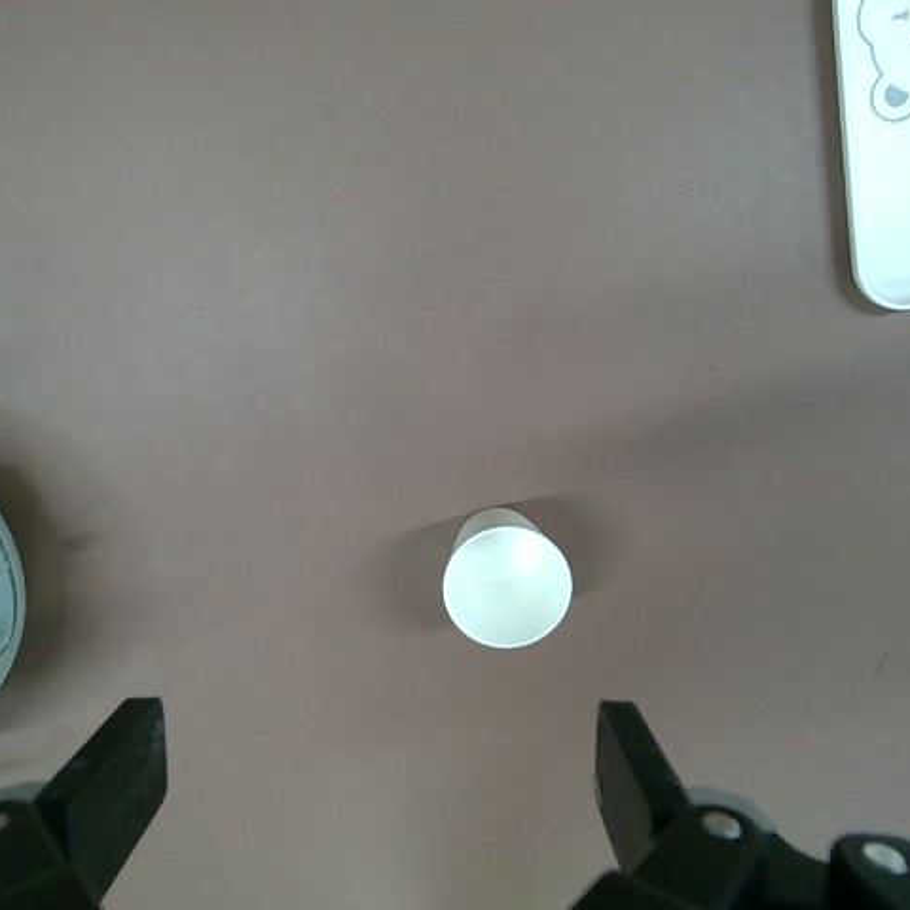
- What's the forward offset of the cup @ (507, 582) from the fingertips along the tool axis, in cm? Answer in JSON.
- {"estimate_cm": 27.1}
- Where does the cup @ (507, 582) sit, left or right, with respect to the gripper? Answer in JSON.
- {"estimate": "right"}
